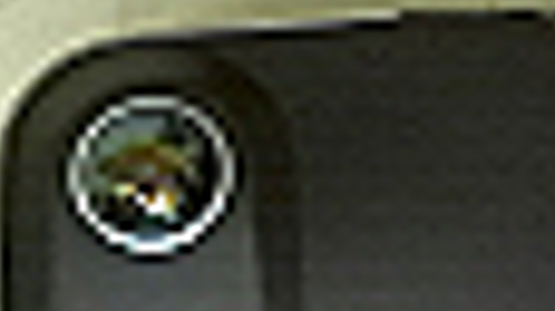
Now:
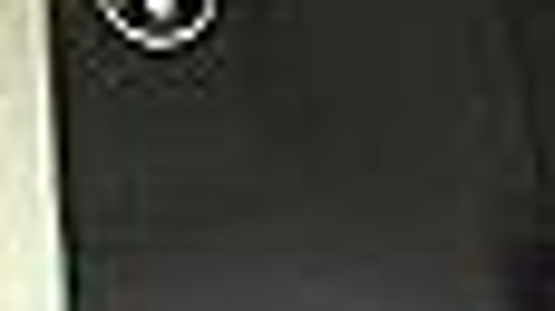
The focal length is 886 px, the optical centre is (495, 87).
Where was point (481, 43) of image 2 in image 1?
out of view
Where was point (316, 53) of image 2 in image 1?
[358, 256]
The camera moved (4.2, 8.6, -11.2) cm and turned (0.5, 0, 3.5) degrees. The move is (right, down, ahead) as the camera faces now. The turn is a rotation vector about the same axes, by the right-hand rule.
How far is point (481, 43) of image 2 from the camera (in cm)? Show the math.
In image 1: out of view, so can't triangulate
Estimated depth ~ 45.7 cm
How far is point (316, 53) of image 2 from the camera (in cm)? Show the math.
In image 1: (358, 256)
Lens distortion: small
Corrected for the turn = (358, 256) rotated by (-0.5, 0, -3.5) degrees = (369, 272)
Parallax in y = 272 - 53 = 219 px
Pixels from centre = 272 - 87 = 185 px
Depth = (focal length * move down - pixels from centre * move ahead) / parallax = (886 * 8.6 - 185 * (-11.2)) / 219 = (7619.6 - (-2072)) / 219 = 9691.6 / 219 = 44.3 cm
